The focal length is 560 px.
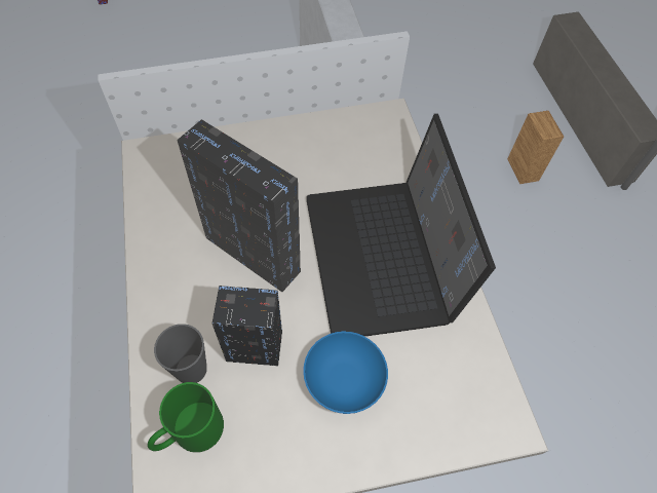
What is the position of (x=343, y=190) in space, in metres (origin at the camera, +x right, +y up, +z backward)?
(0.031, 0.116, -1.159)

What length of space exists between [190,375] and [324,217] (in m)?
0.41

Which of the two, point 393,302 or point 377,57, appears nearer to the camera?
point 393,302

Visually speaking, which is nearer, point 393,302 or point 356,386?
point 356,386

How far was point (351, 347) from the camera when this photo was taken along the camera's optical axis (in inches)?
38.35

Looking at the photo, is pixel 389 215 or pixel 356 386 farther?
pixel 389 215

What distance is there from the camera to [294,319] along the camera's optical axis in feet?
3.33

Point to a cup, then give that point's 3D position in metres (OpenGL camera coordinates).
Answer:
[182, 352], at (-0.254, -0.185, -0.955)

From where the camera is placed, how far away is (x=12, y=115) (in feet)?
8.31

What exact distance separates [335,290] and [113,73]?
663 mm

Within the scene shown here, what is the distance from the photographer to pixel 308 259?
1084 millimetres

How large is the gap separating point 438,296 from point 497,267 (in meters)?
1.23

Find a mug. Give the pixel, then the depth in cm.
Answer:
(189, 418), 91.3 cm

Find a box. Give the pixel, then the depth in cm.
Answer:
[248, 325], 82.8 cm

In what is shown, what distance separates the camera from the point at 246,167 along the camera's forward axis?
0.83 metres

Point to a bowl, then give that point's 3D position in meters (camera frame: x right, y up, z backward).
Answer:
(345,372), at (0.029, -0.218, -0.963)

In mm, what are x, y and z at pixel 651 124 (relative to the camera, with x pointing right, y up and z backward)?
(1245, 470, -2207)

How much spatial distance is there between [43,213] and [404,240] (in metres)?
1.77

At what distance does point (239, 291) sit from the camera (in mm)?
857

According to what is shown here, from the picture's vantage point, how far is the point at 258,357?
0.94 meters

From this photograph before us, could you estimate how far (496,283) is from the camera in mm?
2140
